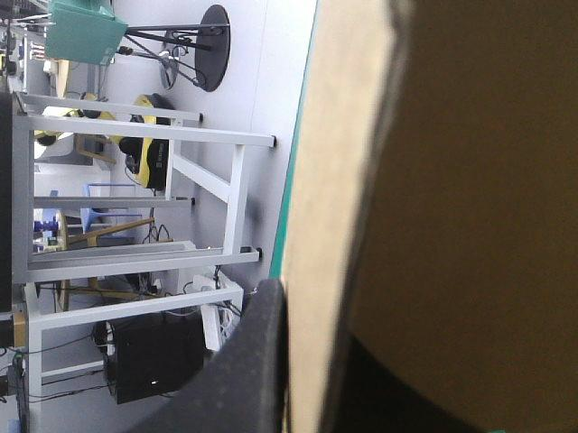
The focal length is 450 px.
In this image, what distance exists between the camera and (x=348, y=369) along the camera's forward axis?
75mm

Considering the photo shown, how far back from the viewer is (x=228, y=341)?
0.284 feet

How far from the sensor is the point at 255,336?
87 mm

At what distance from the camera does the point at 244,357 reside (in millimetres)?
80

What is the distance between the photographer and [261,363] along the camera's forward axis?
0.254ft

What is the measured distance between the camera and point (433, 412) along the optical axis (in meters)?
0.063

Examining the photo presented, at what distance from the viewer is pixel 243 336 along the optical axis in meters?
0.087

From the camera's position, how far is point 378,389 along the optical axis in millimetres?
68

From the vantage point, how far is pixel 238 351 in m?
0.082
